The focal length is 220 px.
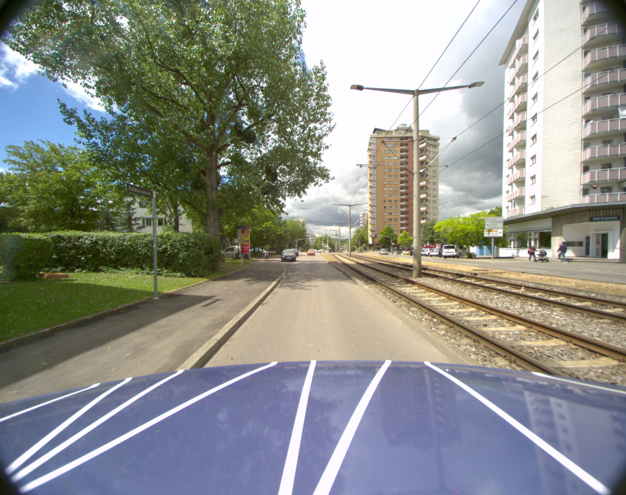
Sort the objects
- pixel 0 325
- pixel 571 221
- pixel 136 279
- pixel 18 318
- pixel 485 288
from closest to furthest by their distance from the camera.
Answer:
pixel 0 325 < pixel 18 318 < pixel 136 279 < pixel 485 288 < pixel 571 221

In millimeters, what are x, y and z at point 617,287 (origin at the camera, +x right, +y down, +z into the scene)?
(11520, 1516, 8306)

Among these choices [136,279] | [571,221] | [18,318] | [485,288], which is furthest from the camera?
[571,221]

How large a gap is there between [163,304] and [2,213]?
2865 cm

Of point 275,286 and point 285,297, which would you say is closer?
point 285,297

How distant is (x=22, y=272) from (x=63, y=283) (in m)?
1.09

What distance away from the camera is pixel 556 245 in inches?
873

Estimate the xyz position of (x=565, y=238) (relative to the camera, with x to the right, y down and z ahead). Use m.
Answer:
(24.46, -0.88, 21.33)

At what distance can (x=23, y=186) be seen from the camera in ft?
68.5

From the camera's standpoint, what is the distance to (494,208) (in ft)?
216

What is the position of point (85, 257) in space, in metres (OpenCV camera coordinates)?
(-10.13, 0.45, 9.86)

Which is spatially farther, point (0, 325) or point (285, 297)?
point (285, 297)

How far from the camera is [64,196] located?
22.3 m

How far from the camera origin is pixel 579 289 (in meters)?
8.12

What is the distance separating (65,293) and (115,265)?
4173 mm

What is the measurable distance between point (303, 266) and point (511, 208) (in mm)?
40373

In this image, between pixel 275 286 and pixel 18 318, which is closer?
pixel 18 318

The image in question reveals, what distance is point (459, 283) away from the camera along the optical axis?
32.1 ft

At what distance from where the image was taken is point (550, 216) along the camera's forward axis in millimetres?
22333

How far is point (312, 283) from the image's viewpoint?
10.3m

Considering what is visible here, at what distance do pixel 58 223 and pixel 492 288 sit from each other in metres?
34.5

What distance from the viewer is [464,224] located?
28.0 metres

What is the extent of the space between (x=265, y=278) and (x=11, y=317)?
783cm
